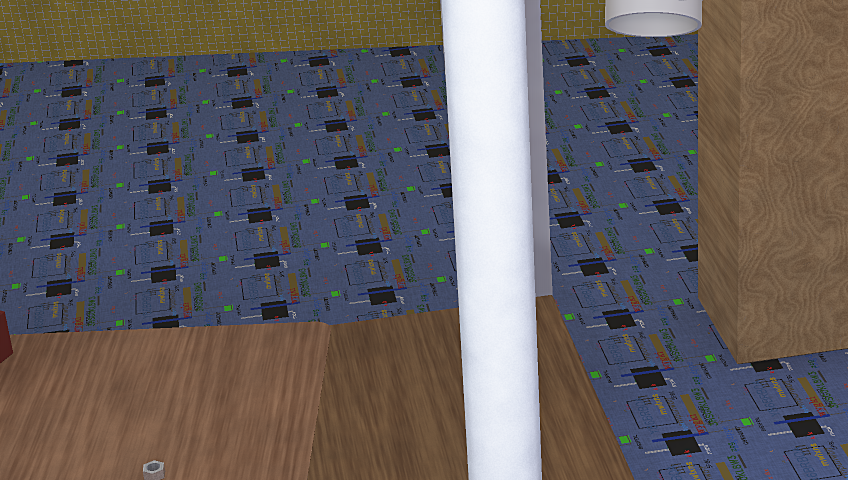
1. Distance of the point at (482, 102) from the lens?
I'd say 85.2cm.
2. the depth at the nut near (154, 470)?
142.3cm or so.
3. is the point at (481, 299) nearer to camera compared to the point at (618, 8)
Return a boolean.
True
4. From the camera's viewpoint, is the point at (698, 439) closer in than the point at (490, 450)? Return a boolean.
False
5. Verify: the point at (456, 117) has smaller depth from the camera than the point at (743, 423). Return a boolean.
True
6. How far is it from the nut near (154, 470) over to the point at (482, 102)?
Just about 66.8cm.
